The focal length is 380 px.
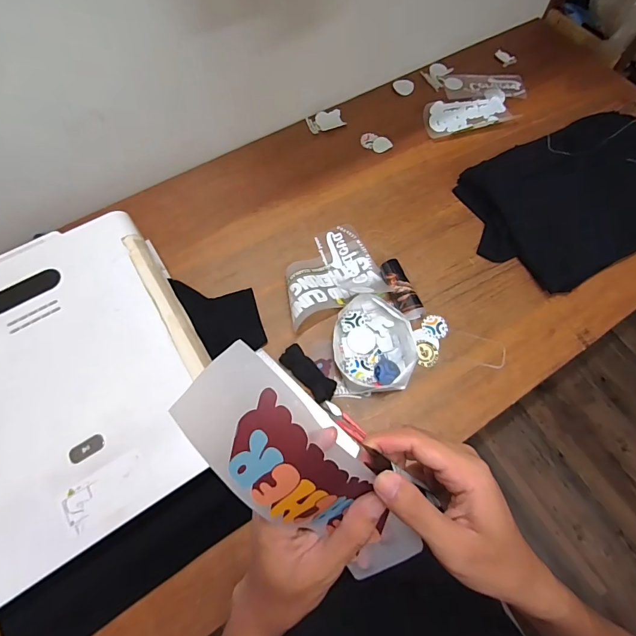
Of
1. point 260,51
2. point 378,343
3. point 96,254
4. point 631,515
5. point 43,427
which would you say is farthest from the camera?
point 631,515

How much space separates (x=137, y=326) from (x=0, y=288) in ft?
0.823

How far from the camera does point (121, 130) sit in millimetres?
841

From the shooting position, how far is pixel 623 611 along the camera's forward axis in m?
1.297

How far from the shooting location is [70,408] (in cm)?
58.7

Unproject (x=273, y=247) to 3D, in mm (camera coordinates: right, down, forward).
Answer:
(-105, -170, 902)

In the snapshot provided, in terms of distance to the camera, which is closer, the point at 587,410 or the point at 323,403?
the point at 323,403

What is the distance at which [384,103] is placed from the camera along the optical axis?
1.097 meters

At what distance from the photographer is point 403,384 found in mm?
760

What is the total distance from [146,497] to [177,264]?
50.4 centimetres

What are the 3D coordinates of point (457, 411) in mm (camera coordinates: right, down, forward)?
(282, 186, 772)

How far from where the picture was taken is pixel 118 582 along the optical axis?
0.617 m

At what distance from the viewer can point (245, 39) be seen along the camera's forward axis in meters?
0.858

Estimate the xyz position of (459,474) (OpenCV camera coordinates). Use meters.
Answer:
(0.087, 0.095, 0.236)

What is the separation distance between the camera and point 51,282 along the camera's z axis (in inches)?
26.48

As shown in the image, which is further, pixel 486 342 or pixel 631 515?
pixel 631 515

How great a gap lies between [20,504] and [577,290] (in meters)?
1.097

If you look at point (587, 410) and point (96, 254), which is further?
point (587, 410)

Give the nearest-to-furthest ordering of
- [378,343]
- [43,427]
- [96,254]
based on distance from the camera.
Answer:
[43,427]
[96,254]
[378,343]

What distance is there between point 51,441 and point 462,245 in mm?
884

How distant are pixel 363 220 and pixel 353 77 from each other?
460 millimetres

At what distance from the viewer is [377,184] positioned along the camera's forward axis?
3.209ft

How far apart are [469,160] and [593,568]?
1.453 m
